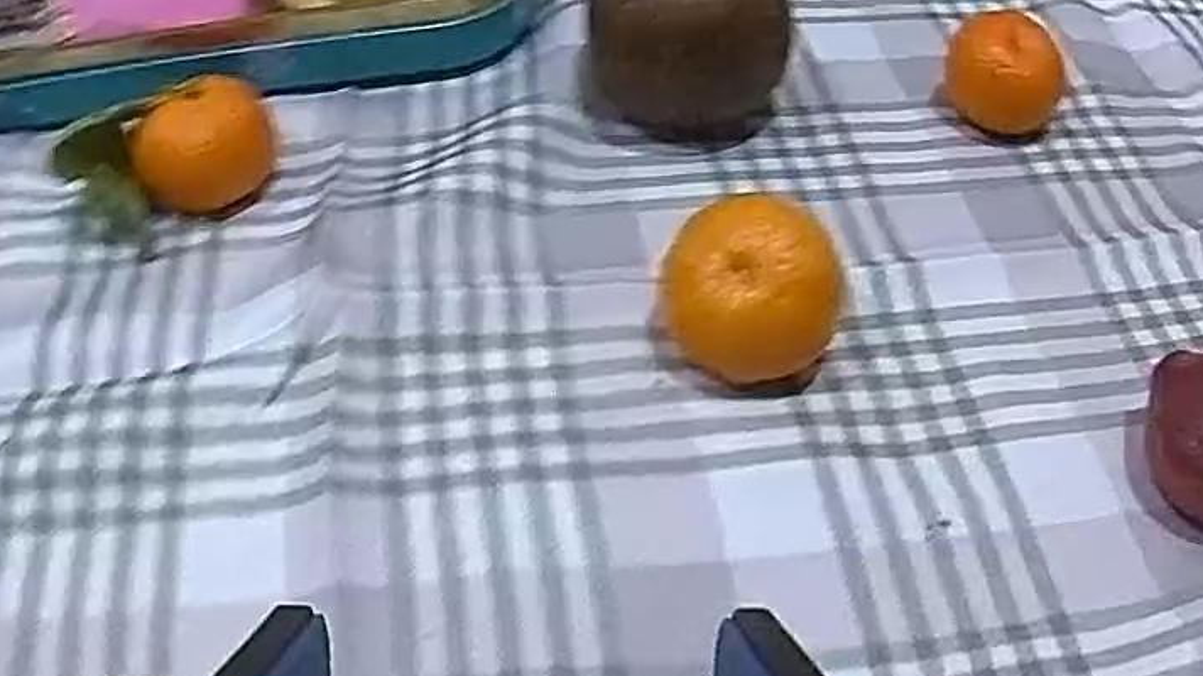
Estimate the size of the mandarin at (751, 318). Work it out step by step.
Actual size ≈ 4.8 cm
Edge pixels: (751, 193), (751, 391)
Size in the image = 391 − 193 = 198 px
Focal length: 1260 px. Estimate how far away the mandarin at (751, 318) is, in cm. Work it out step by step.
Distance from the camera = focal length × actual size ÷ size in the image = 1260 × 4.8 ÷ 198 = 30.5 cm
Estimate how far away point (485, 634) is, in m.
0.27
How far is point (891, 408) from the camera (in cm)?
30.7
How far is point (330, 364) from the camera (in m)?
0.32
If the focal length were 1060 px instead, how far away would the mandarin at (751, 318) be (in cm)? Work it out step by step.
Distance from the camera = focal length × actual size ÷ size in the image = 1060 × 4.8 ÷ 198 = 25.7 cm
